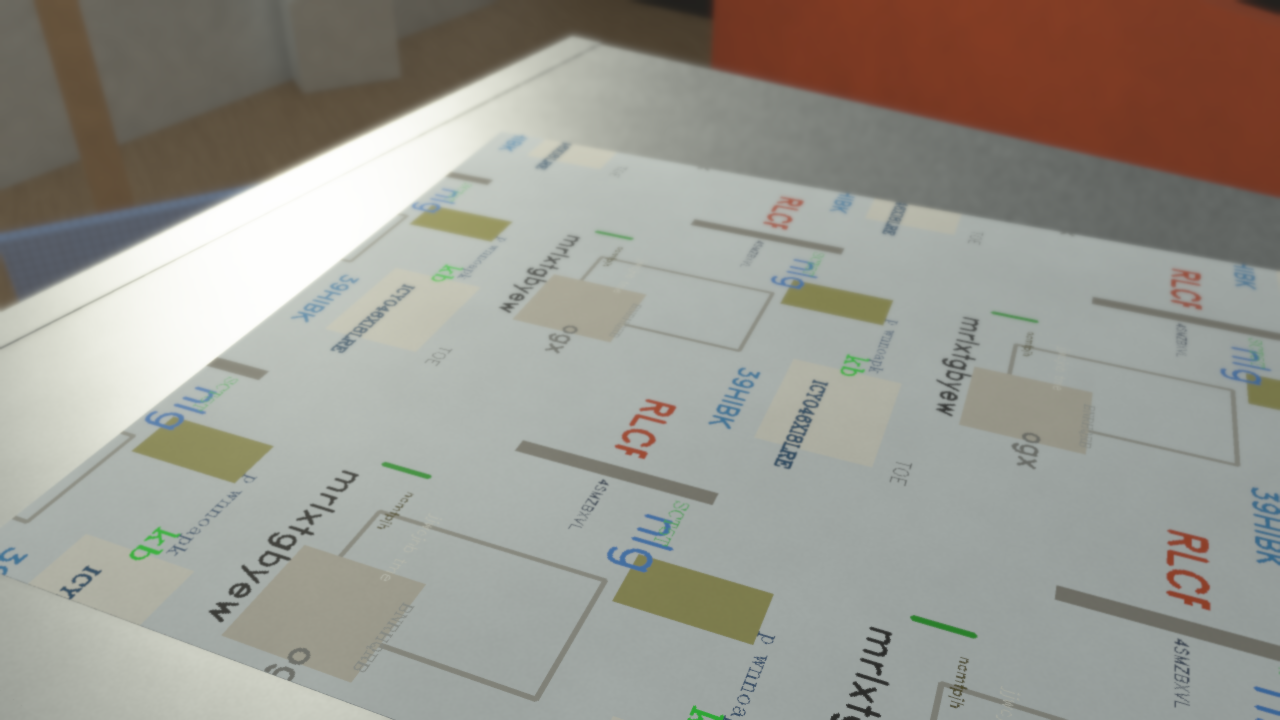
### depth from camera for pixel (161, 617)
7.5 inches

### Camera-to-pixel (449, 616) range?
7.5 inches

### How much distance separates the camera from pixel (172, 461)?
8.8 inches

### How much farther from the viewer is pixel (600, 105) than pixel (472, 311)?
4.3 inches

### How far is pixel (956, 166) from where the picture was taken?
13.6 inches

### Checking: how far is pixel (630, 459) from my camera right now?
8.9 inches

